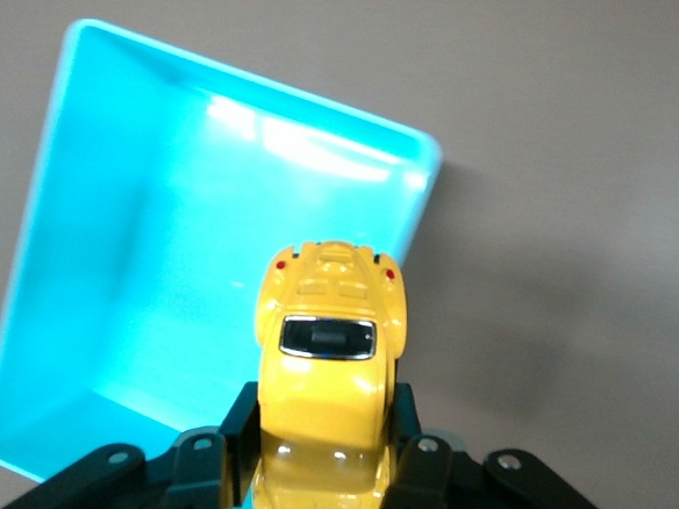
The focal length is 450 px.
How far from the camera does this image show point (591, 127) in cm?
32.9

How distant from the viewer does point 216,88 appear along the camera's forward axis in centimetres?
35.8

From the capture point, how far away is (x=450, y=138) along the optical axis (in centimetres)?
34.8

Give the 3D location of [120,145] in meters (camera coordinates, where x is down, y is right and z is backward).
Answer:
(-0.086, -0.173, -0.359)

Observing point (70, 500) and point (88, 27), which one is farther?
point (88, 27)

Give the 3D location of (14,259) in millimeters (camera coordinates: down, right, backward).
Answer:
(5, -303, -428)

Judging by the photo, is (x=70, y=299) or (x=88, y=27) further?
(x=70, y=299)

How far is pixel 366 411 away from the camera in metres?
0.13

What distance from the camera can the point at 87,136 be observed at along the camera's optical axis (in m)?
0.33

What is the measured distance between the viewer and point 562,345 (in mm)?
352

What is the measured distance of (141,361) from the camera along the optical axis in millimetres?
420

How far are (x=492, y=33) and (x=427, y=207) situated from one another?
0.14 meters

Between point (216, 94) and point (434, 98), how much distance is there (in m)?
0.18

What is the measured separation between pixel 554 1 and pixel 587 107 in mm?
81

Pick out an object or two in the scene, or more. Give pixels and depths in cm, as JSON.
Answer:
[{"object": "bin", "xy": [119, 272], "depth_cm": 41.0}, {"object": "car", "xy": [326, 365], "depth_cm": 12.7}]

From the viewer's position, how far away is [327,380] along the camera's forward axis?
127 millimetres

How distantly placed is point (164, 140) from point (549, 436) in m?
0.41

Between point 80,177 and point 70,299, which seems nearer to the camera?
point 80,177
